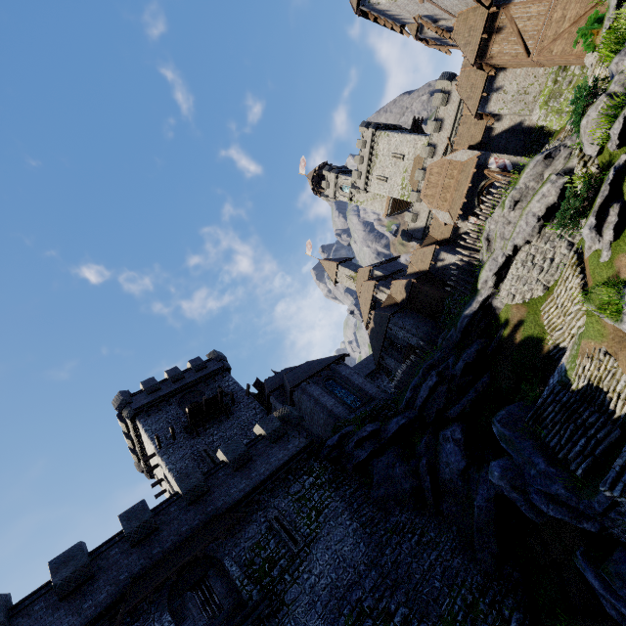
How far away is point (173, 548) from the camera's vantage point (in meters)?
16.0

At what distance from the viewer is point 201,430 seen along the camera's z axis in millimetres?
28750

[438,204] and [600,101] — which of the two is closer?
[600,101]

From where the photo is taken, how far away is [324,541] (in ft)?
56.5

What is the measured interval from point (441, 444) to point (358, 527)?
6.84 meters

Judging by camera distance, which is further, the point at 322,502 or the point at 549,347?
the point at 322,502

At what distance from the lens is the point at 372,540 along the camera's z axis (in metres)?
17.4

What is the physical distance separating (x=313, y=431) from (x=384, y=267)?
2794 cm

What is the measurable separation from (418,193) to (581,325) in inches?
1452

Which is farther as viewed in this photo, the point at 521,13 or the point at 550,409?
the point at 521,13

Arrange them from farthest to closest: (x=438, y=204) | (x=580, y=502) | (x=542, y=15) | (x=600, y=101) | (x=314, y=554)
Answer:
(x=438, y=204) → (x=542, y=15) → (x=314, y=554) → (x=600, y=101) → (x=580, y=502)

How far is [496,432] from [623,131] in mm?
13560

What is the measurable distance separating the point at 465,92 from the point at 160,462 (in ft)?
133

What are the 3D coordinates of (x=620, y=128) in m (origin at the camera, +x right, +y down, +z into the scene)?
(10.75, -6.44, 10.94)

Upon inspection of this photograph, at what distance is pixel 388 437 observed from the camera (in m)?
21.3

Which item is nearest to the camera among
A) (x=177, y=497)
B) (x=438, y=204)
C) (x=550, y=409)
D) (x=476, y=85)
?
(x=550, y=409)

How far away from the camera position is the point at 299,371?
29484mm

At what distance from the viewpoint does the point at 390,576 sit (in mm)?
15836

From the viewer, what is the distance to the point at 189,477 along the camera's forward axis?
18.6 m

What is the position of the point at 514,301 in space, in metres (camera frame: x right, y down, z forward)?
(13.32, -0.74, 20.64)

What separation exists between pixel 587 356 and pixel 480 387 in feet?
26.3

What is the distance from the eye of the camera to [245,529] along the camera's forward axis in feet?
57.0

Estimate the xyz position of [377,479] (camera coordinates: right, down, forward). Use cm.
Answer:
(404, 1051, 1973)
